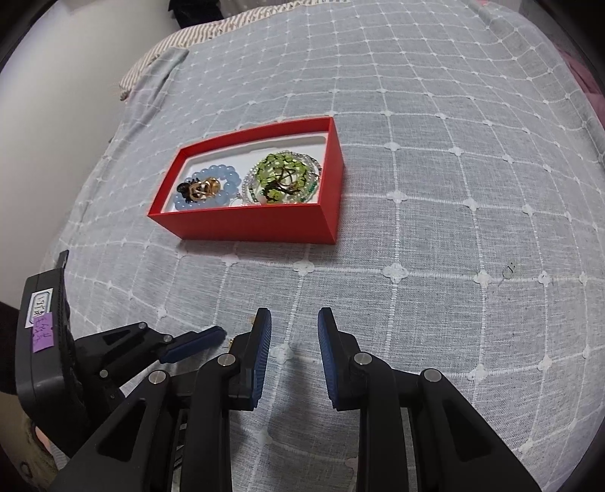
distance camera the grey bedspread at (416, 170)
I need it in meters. approximately 0.19 metres
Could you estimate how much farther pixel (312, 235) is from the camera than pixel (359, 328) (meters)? approximately 0.03 metres
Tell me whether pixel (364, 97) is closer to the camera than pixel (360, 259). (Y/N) N
